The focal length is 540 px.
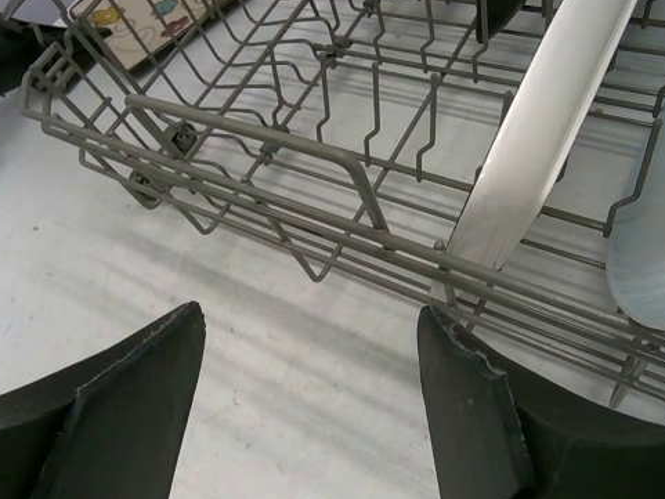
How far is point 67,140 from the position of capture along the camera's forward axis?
1.216 feet

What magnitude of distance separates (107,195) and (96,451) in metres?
0.502

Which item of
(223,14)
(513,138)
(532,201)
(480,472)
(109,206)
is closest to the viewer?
(480,472)

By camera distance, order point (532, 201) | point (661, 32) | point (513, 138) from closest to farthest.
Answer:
point (513, 138)
point (532, 201)
point (661, 32)

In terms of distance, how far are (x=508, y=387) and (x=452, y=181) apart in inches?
13.11

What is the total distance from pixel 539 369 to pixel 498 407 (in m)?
0.287

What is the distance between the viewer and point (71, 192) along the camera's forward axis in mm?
558

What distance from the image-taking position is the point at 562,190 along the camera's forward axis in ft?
1.290

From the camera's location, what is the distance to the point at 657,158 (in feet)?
1.105

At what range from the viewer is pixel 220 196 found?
1.023 ft

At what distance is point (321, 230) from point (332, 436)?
0.157 meters

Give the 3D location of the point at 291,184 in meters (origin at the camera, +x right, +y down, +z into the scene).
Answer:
(-0.036, -0.056, 0.469)

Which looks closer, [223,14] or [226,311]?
[226,311]

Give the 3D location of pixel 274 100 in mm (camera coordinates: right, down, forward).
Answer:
(-58, -148, 541)

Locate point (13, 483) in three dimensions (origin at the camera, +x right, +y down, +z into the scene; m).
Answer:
(-0.037, 0.027, 0.061)

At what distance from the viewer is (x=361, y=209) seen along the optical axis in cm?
40.7

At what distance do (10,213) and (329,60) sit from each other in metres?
0.372

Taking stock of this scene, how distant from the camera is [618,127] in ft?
1.331

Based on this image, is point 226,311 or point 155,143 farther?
point 155,143

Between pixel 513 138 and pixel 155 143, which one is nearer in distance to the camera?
pixel 513 138

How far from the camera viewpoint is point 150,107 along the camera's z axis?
0.828 ft

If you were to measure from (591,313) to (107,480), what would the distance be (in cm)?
17.9

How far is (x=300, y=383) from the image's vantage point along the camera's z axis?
1.252 feet
